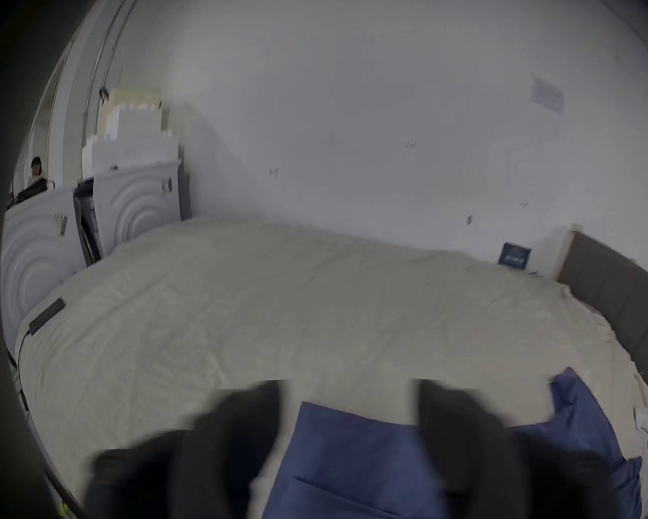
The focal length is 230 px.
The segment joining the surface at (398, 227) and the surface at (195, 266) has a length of 853 millimeters.
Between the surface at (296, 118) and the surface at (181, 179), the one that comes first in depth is the surface at (296, 118).
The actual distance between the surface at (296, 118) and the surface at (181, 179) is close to 789 millimeters.
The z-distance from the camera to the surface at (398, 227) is 1034 millimeters.
